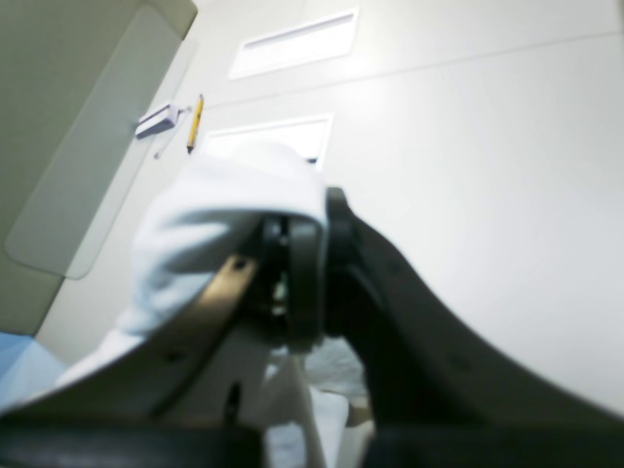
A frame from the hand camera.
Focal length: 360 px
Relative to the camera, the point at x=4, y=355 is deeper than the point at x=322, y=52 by 8.3 cm.
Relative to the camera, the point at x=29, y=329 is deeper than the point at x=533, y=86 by 23.0 cm.
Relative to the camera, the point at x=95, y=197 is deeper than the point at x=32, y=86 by 9.4 cm.
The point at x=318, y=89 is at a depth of 48.7 cm.
